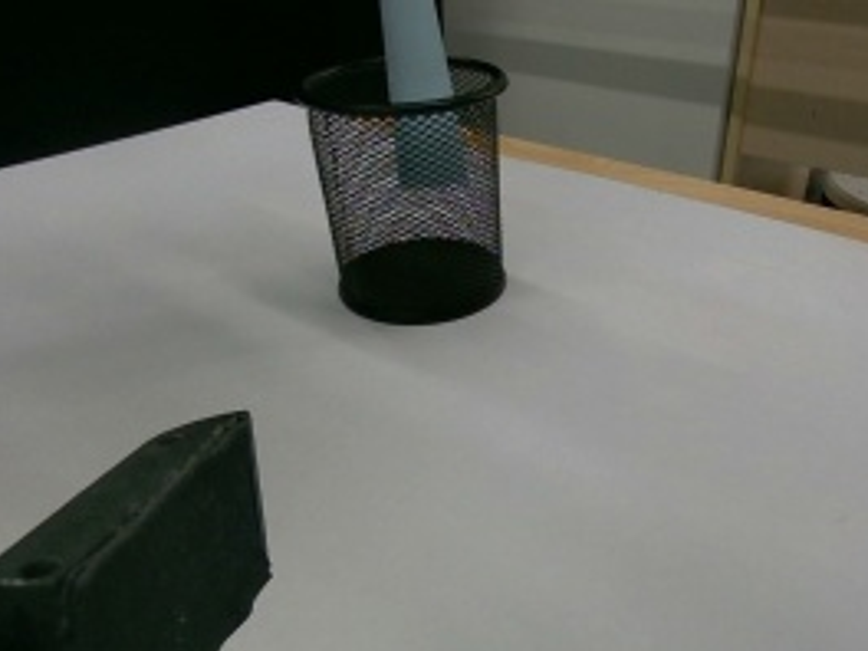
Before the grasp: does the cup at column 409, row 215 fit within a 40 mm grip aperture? no
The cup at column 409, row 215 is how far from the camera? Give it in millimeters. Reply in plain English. From the viewpoint of this photo, the cup at column 409, row 215 is 302 mm away.
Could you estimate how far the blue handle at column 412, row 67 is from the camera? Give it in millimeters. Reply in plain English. In this image, the depth of the blue handle at column 412, row 67 is roughly 314 mm.
